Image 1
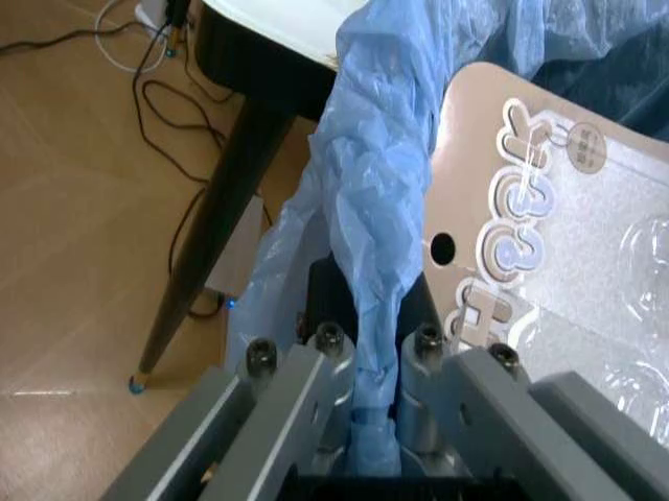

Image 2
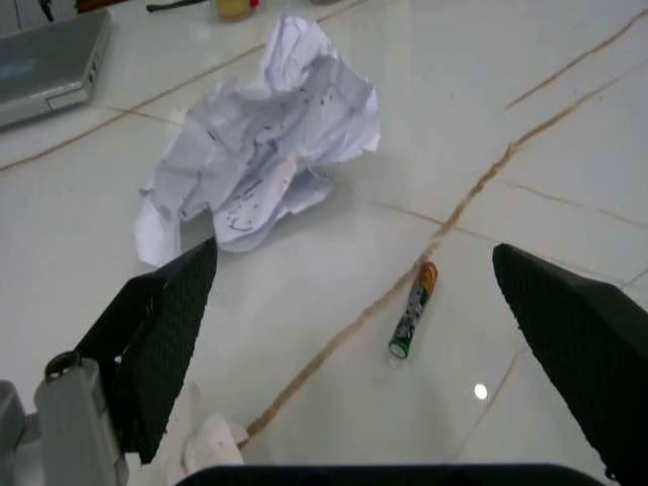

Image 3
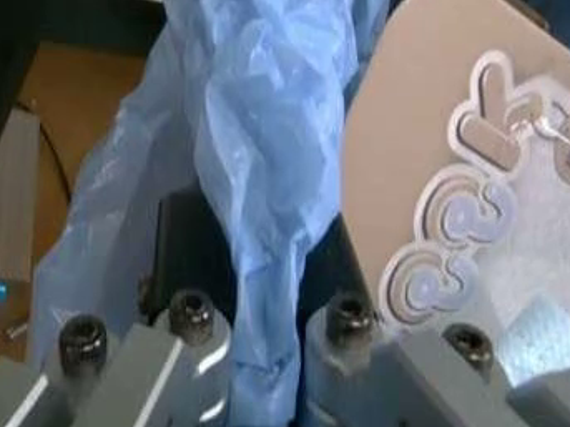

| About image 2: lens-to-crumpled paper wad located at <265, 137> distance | 20.4 cm. |
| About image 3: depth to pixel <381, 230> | 12.4 cm. |
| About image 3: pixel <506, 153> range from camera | 12.4 cm. |
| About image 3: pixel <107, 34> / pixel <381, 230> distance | 15.7 cm. |
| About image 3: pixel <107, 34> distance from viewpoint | 22.8 cm. |
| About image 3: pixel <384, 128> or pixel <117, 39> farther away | Pixel <117, 39>. |
